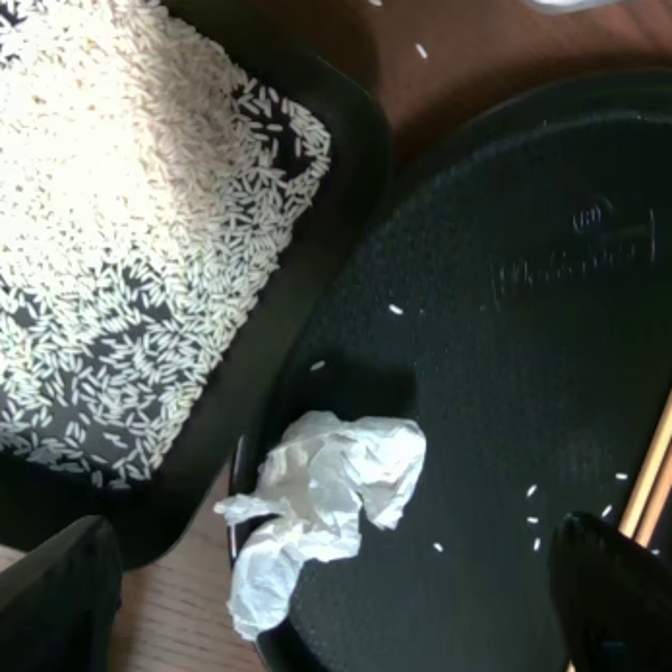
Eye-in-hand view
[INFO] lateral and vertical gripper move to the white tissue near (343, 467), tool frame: right by 4 millimeters and down by 82 millimeters
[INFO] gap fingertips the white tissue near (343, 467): 147 millimeters
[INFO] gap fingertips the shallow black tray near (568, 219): 225 millimeters
